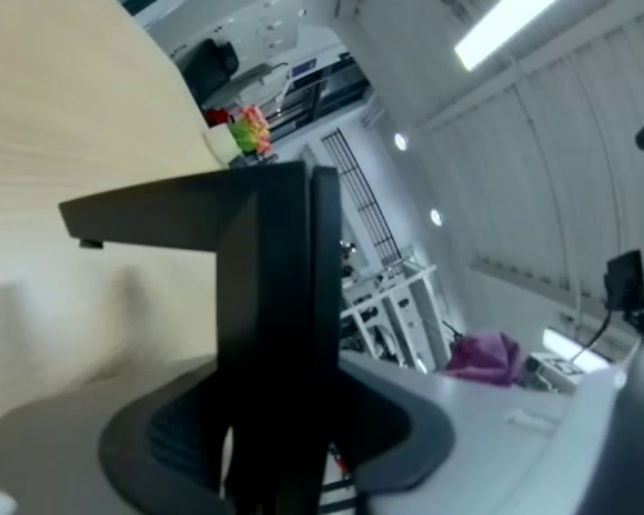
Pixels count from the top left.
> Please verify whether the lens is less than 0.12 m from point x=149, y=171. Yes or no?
No.
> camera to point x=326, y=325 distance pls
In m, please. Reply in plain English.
The camera is 0.065 m from point x=326, y=325.
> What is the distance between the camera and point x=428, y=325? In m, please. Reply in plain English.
Its depth is about 2.797 m.
